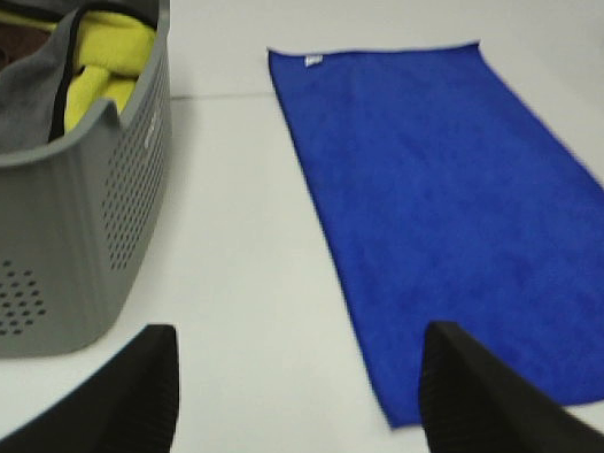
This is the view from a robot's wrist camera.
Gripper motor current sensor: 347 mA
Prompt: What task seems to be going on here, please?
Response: Folding or sorting laundry

Prompt: Which is further off, the surface at (186, 427) or the surface at (198, 179)? Answer in a sentence.
Response: I'd go with the surface at (198, 179).

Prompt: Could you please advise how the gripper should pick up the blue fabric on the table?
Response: Pinch it gently by an edge or corner and lift it slowly so it doesn't bunch up.

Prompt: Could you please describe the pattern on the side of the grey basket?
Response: Its side has rows of small holes.

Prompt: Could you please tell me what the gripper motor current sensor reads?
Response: 347 mA

Prompt: What's the camera depth reading for the yellow-green cloth at pixel (106, 54)? Tell me briefly.
Response: Close to 54.8cm.

